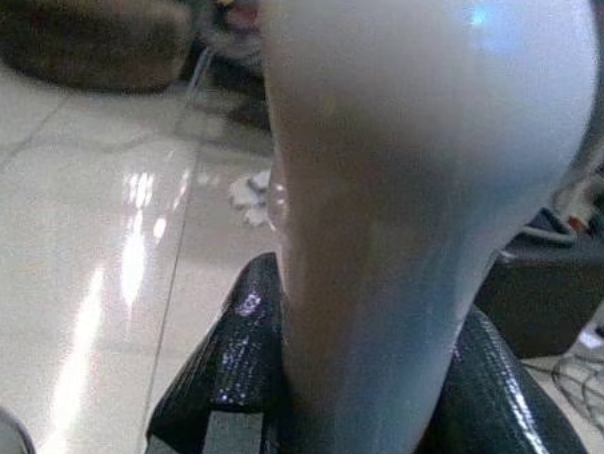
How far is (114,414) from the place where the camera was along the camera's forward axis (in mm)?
869

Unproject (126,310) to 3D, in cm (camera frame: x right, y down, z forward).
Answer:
(-34.7, 16.5, 106.3)

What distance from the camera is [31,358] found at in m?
0.92

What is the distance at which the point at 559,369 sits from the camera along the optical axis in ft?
4.08

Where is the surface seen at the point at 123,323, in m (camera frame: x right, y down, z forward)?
(-0.343, 0.186, 1.033)

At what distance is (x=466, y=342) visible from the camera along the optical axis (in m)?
0.07

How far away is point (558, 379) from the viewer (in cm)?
121.0

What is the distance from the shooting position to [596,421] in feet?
3.68

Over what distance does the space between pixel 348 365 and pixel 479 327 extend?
0.067 feet

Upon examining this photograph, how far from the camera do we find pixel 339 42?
53 millimetres

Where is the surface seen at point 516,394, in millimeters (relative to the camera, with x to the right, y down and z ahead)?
(23, 18, 59)

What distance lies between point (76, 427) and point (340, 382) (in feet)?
2.96

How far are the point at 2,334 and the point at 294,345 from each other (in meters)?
1.04

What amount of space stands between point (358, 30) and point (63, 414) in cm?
93.8

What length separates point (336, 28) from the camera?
5.3 centimetres

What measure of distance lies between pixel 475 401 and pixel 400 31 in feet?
0.13

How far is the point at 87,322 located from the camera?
101.2 cm
